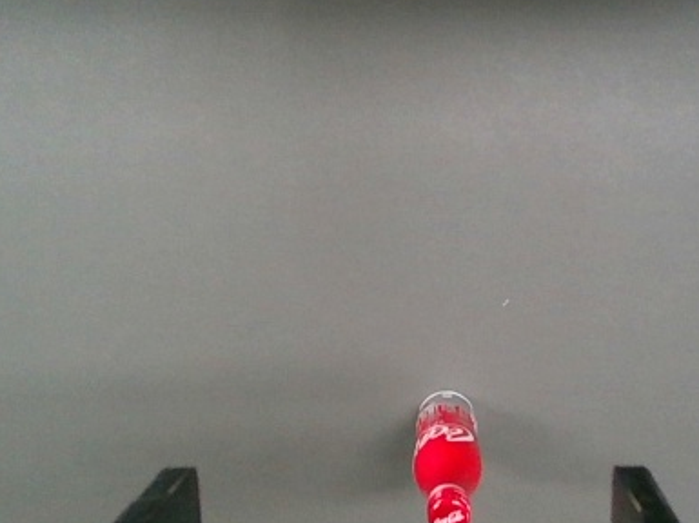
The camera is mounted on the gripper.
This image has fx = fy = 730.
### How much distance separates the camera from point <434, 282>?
Approximately 62.0 cm.

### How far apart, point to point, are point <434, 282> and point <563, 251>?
Approximately 11.4 cm.

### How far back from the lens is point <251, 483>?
Approximately 66.2 cm.

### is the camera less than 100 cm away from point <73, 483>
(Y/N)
Y.

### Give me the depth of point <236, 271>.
Approximately 63.9 cm.

